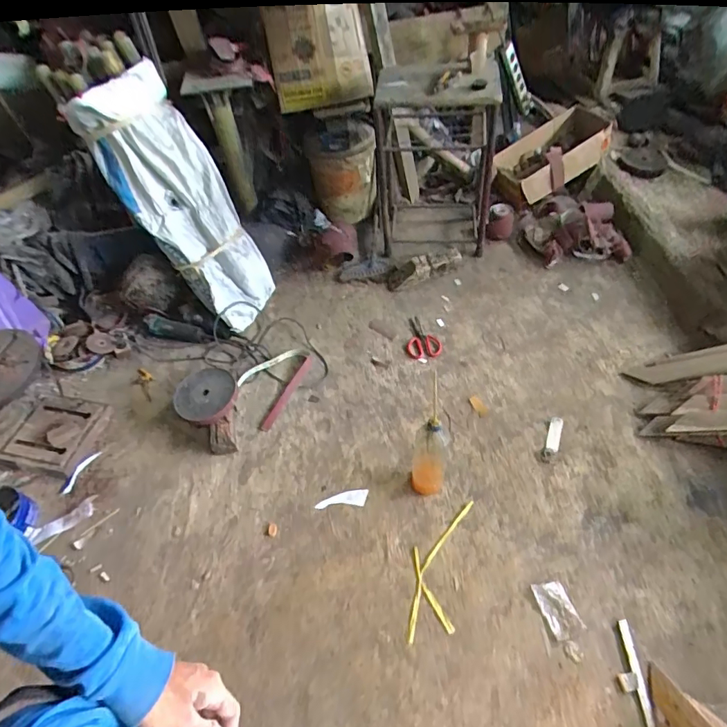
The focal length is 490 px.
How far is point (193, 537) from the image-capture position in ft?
4.457

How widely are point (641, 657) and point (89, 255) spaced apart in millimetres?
2103

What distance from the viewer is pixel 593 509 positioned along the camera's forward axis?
1.363m

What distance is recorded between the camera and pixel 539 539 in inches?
51.22

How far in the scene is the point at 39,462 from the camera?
5.009ft

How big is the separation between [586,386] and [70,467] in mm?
1720

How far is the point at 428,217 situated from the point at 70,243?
1.514m

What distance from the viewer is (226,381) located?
150.4 centimetres

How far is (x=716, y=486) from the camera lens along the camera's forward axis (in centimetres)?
135.7

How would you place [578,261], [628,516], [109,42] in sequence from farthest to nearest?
[578,261] → [109,42] → [628,516]

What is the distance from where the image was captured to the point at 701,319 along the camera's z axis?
192.7 cm

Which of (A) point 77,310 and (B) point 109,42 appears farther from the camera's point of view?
(A) point 77,310

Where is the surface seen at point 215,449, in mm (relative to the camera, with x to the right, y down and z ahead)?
(-458, 265, 1504)

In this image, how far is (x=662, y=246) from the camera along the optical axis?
2057 mm

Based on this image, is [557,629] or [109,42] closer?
[557,629]

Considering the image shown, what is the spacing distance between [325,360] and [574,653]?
111.6 cm

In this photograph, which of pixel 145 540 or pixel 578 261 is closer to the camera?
pixel 145 540

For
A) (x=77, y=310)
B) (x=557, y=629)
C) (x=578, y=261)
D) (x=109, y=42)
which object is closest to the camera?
(x=557, y=629)

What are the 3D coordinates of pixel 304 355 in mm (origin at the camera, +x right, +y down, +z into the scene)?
(-210, -28, 1717)

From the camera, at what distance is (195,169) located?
170.6 centimetres

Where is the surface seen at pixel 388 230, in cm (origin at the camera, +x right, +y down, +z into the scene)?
(12.2, -63.9, 233.6)

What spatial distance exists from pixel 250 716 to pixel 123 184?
163.4cm

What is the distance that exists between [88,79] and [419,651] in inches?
78.13
